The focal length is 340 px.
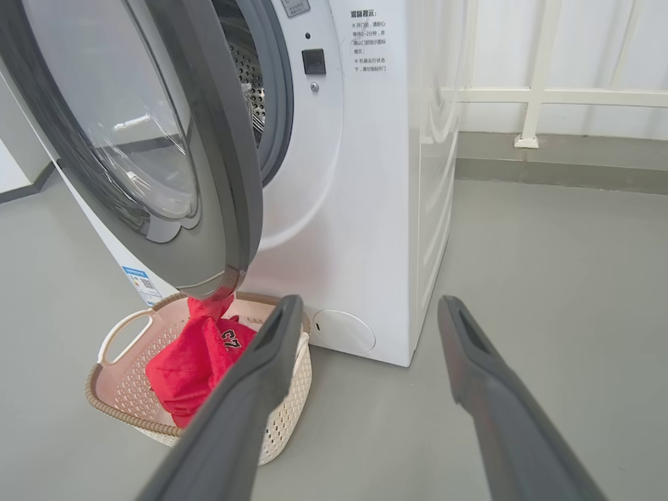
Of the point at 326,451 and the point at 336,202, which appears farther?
the point at 326,451

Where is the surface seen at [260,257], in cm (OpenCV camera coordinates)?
(-10.2, 1.0, 48.8)

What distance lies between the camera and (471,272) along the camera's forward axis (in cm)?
68.9

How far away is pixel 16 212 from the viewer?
52.22 inches

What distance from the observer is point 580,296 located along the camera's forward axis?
0.591 m

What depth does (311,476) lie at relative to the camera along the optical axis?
42.6cm

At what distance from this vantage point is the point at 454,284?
2.184ft

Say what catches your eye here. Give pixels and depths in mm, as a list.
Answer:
- white washing machine (366, 209): 368 mm
- white railing (609, 97): 843 mm

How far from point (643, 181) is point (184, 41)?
110.8 cm

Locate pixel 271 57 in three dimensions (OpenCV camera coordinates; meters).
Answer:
(-0.060, -0.186, 0.329)

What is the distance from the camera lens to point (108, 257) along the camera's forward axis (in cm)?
96.7

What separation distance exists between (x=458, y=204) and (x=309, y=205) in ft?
2.084

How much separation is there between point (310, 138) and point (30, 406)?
0.669 meters

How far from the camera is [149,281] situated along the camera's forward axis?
664 mm

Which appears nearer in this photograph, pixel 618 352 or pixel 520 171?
pixel 618 352

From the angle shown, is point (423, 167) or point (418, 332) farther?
point (418, 332)

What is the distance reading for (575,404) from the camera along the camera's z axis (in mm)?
434

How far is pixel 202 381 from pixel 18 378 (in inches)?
18.64
